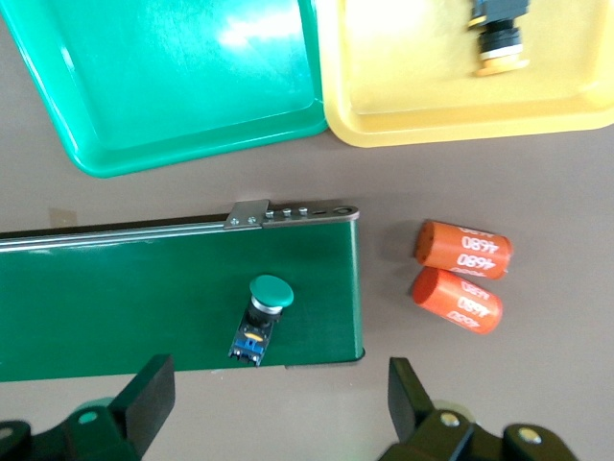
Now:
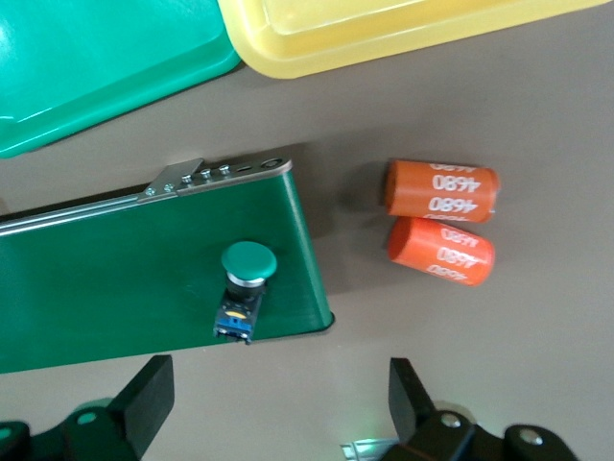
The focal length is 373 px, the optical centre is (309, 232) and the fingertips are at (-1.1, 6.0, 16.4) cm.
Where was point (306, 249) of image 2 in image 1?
[356, 286]
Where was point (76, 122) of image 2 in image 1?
[174, 157]
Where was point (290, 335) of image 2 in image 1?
[315, 364]
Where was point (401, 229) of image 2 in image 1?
[428, 278]
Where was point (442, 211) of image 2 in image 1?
[467, 266]
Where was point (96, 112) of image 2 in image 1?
[194, 151]
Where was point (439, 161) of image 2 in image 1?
[465, 226]
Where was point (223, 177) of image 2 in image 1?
[301, 217]
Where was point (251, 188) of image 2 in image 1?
[324, 229]
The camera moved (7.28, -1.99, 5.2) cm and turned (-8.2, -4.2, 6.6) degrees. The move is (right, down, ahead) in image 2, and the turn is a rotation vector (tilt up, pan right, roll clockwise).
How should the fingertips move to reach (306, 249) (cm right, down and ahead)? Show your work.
In image 1: (356, 286)
Lens distortion: small
Corrected for the turn = (356, 286) rotated by (8.2, 4.2, -6.6) degrees = (386, 225)
Parallax in x = 386 - 306 = 80 px
Pixels from centre = 386 - 309 = 77 px
Depth = (focal length · move right - pixels from centre · move ahead) / parallax = (373 · 7.28 - 77 · 5.2) / 80 = (2715.44 - 400.4) / 80 = 2315.04 / 80 = 28.9 cm
Right of the camera = (x - centre x) · depth / focal length = (306 - 309) · 28.9 / 373 = -0.2 cm
Down from the camera = (y - centre y) · depth / focal length = (249 - 232) · 28.9 / 373 = 1.3 cm
Offset = (right, down, depth) - fingertips = (-0.2, 1.3, 28.9) - (-1.1, 6.0, 16.4) = (0.9, -4.7, 12.5) cm
Is that point where the fingertips would close? no
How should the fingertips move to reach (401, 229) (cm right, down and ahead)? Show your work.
In image 1: (428, 278)
Lens distortion: small
Corrected for the turn = (428, 278) rotated by (8.2, 4.2, -6.6) degrees = (460, 209)
Parallax in x = 460 - 401 = 59 px
Pixels from centre = 460 - 309 = 151 px
Depth = (focal length · move right - pixels from centre · move ahead) / parallax = (373 · 7.28 - 151 · 5.2) / 59 = (2715.44 - 785.2) / 59 = 1930.24 / 59 = 32.7 cm
Right of the camera = (x - centre x) · depth / focal length = (401 - 309) · 32.7 / 373 = 8.1 cm
Down from the camera = (y - centre y) · depth / focal length = (229 - 232) · 32.7 / 373 = -0.3 cm
Offset = (right, down, depth) - fingertips = (8.1, -0.3, 32.7) - (-1.1, 6.0, 16.4) = (9.2, -6.3, 16.3) cm
Is that point where the fingertips would close? no
